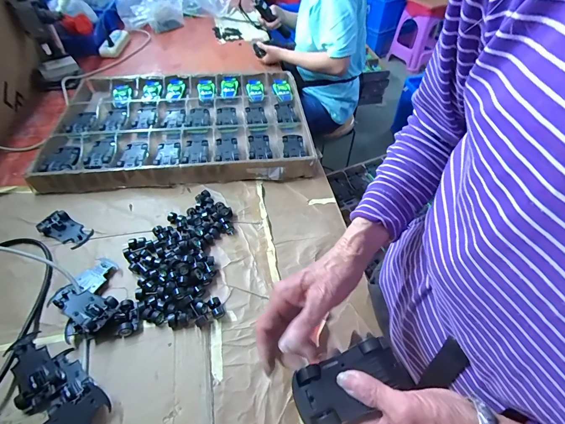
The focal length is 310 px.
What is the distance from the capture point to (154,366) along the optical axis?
49.1 cm

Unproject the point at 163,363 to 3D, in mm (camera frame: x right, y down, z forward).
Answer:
(-186, 237, 493)

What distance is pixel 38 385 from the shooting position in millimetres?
447

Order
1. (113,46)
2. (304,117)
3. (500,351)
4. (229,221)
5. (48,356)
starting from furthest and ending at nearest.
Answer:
(113,46) → (304,117) → (229,221) → (48,356) → (500,351)

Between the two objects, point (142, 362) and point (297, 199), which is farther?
point (297, 199)

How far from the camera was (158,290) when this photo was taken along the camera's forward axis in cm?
56.1

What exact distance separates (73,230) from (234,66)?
1023 mm

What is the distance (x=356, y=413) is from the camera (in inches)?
11.06

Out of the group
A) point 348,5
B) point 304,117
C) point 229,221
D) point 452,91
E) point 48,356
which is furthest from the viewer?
point 348,5

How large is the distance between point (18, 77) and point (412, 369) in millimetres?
1430

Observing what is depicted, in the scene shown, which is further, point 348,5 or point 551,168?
point 348,5

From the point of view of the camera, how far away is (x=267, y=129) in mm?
860

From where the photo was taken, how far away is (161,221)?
2.262 ft

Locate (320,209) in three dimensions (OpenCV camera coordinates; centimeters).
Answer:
(8.7, -0.6, 71.9)

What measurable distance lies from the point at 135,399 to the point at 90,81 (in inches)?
39.12

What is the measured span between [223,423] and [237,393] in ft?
0.135

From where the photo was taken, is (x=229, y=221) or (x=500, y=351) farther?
(x=229, y=221)

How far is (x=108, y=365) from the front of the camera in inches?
19.10

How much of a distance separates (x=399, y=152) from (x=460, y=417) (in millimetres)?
270

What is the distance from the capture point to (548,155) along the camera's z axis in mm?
149

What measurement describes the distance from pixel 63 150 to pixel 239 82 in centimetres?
56.2

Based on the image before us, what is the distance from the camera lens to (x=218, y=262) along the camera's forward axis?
0.616 metres

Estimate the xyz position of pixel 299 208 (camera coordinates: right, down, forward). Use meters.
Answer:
(0.040, -0.007, 0.714)
